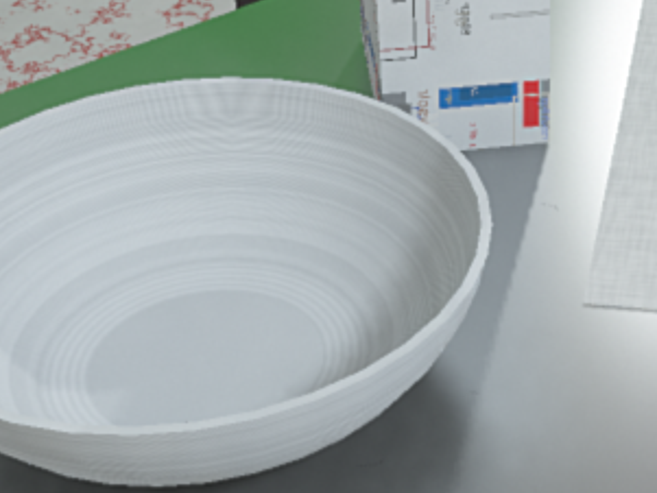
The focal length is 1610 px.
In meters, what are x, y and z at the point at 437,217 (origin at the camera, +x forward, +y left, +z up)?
(0.496, -0.033, 0.009)

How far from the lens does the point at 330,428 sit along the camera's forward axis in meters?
0.42

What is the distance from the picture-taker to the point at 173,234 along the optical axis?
536mm

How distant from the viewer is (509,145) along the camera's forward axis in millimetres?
587

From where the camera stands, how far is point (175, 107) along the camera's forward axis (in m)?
0.54

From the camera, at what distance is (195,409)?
1.566 feet

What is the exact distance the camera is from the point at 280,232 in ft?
1.75

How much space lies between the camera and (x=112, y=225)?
0.53 m

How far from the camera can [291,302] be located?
515 mm

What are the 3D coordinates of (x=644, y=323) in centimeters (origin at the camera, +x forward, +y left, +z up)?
(49.9, -9.9, -2.5)

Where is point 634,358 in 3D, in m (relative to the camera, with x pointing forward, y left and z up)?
(0.485, -0.093, -0.035)

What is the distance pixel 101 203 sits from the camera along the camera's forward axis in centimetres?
53.3
